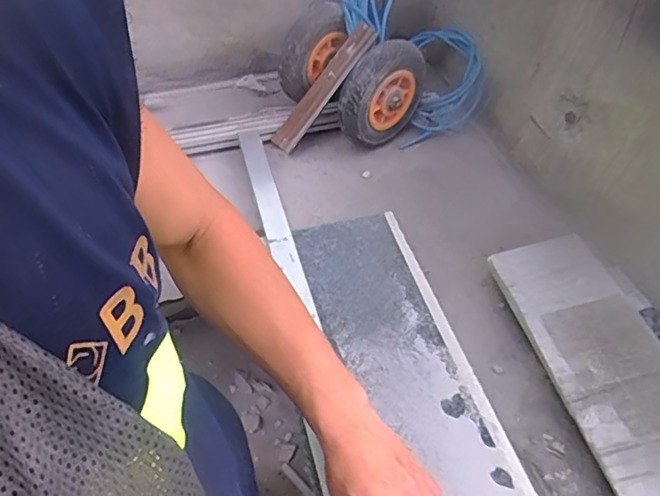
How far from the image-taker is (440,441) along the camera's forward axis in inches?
24.15

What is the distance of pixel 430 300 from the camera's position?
0.755 m

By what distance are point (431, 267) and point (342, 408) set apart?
1.281ft

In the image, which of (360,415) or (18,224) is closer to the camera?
(18,224)

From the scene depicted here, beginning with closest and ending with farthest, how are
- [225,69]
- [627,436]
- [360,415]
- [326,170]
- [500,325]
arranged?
[360,415]
[627,436]
[500,325]
[326,170]
[225,69]

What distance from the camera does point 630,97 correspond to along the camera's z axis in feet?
2.255

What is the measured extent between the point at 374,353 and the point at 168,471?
0.501 m

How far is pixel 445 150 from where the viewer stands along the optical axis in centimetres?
100.0

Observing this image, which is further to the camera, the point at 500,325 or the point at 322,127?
the point at 322,127

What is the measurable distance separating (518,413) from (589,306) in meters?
0.163

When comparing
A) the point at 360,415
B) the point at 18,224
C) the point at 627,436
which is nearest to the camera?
the point at 18,224

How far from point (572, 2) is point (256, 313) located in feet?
2.186

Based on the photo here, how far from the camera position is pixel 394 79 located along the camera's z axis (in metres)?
0.914

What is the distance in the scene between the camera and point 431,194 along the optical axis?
3.041 feet

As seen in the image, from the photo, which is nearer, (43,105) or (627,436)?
(43,105)

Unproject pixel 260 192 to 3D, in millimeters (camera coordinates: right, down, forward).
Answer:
(-111, -89, 863)

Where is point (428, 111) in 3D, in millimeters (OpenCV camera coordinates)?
(195, -270, 1062)

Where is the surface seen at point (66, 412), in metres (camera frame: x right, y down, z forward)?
(-0.089, 0.056, 0.181)

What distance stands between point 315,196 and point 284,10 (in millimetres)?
429

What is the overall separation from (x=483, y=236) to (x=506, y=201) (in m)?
0.092

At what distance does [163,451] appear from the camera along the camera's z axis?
0.670ft

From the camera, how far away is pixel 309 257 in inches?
31.33

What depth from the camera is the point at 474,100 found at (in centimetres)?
103.2
